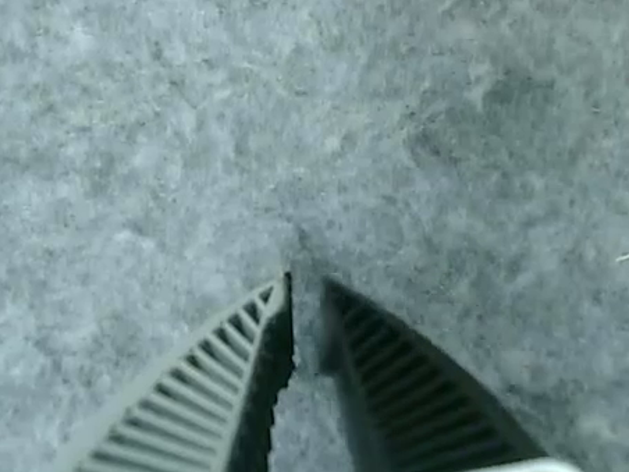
Input: Has the spot at pixel (14, 269) got more than 3.5 inches of space between it and the camera?
Output: Yes.
Input: Distance of the spot at pixel (486, 286) from the lens?
Output: About 6.7 inches.
Input: Is the spot at pixel (401, 352) farther from the camera than the spot at pixel (95, 249), or is it the other way around?
Output: The spot at pixel (95, 249).
Input: distance the spot at pixel (401, 352) and the spot at pixel (112, 163)
Output: About 4.4 inches.
Input: the depth at the spot at pixel (466, 106)?
Output: About 7.3 inches.
Input: i need the depth for the spot at pixel (112, 163)
Output: About 7.3 inches.
Input: What is the true 3D distance from the spot at pixel (95, 249) to the spot at pixel (486, 286)?
Output: About 4.3 inches.
